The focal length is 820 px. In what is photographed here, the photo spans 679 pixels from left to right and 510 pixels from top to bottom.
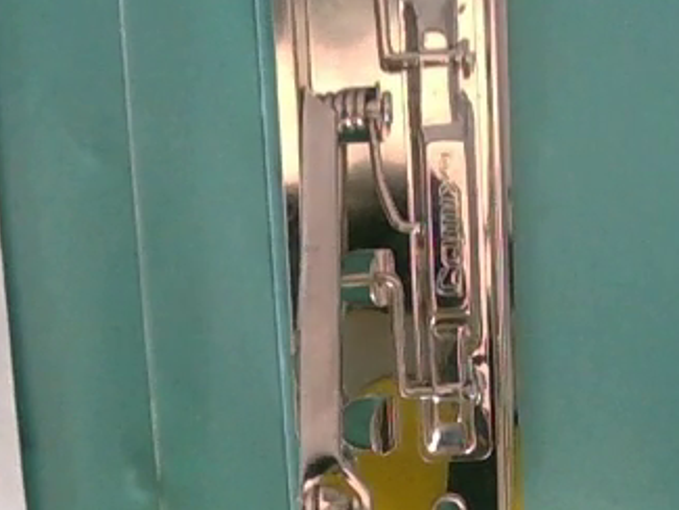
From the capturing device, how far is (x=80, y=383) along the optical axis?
121 millimetres

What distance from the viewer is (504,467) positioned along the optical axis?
0.118 metres

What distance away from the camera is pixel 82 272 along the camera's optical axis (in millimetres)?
121

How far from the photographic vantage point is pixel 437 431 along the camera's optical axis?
11.7 cm

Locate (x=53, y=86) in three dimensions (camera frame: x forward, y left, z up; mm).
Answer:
(122, 42, 25)

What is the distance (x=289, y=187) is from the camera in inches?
4.59

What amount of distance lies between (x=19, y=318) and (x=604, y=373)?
8.8cm

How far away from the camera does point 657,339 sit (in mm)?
124

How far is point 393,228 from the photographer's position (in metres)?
0.117

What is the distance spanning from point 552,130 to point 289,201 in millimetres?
41

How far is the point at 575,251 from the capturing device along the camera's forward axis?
12.4 centimetres

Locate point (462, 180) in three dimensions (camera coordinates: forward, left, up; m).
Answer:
(0.118, -0.017, 0.010)

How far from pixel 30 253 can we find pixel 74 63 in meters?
0.029

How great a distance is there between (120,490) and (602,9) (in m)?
0.101

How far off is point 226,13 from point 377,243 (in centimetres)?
4.0

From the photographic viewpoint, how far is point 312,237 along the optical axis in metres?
0.111

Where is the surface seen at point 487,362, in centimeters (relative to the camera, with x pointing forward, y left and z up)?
(11.8, -2.1, -1.6)
